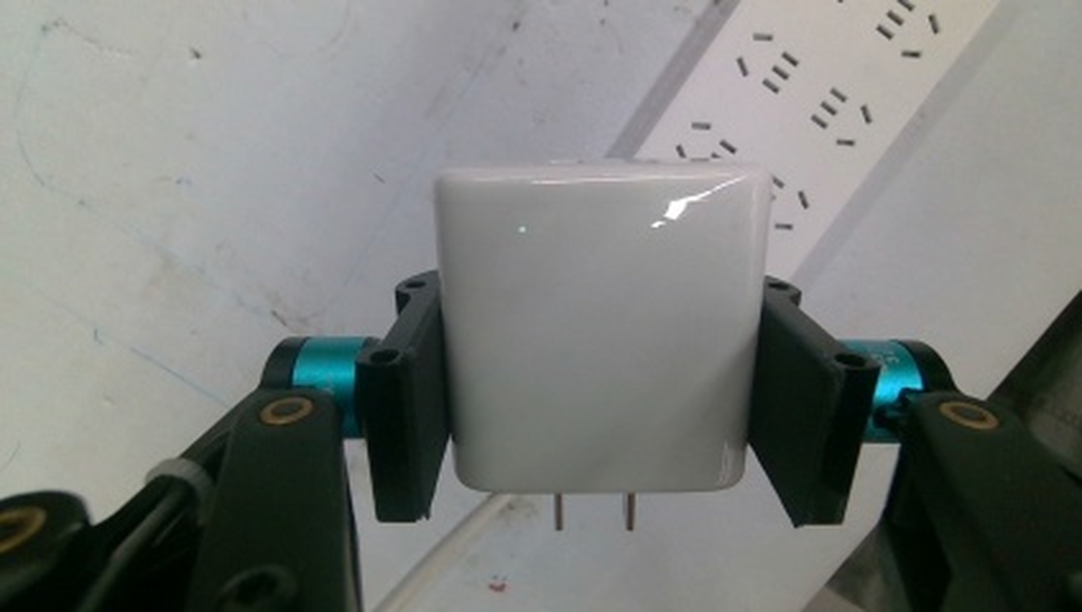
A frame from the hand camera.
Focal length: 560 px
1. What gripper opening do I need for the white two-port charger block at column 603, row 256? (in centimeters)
Side to side, the width of the white two-port charger block at column 603, row 256 is about 5 centimeters.
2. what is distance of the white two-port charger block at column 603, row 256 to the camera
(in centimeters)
The distance from the camera to the white two-port charger block at column 603, row 256 comes out to 8 centimeters.
